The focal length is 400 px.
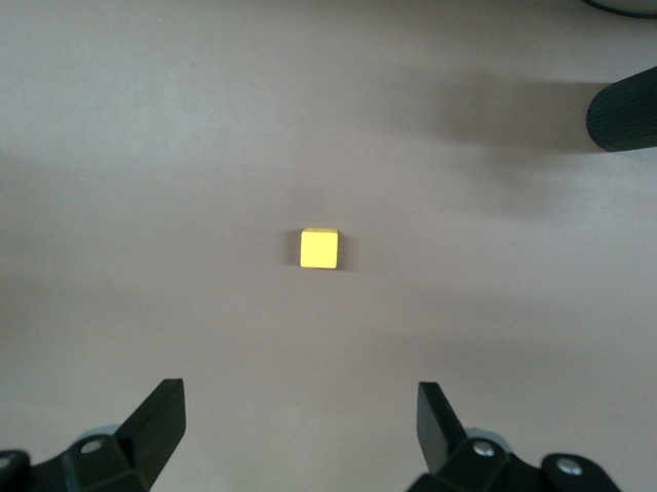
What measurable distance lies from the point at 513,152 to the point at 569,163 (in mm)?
83

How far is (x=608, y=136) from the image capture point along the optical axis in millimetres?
527

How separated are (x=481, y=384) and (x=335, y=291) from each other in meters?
0.278

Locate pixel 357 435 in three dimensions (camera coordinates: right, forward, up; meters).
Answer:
(0.043, 0.642, -0.305)

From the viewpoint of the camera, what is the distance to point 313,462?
650 mm

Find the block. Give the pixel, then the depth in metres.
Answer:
[318,249], 0.543 metres

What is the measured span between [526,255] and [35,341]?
2.542 feet

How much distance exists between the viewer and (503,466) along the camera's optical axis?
0.324 feet

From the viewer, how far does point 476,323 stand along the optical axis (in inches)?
24.02

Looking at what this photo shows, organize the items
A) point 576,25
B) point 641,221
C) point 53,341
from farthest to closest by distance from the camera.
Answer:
point 53,341, point 641,221, point 576,25

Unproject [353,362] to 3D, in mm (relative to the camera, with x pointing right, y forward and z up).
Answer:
(35, 623, -180)

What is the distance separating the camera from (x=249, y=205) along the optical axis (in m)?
0.588

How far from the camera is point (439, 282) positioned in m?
0.602

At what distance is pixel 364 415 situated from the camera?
2.087 feet

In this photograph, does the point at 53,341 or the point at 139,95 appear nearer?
the point at 139,95

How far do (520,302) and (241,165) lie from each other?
468 millimetres

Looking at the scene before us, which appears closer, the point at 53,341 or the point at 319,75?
the point at 319,75

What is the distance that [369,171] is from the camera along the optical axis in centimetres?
57.9
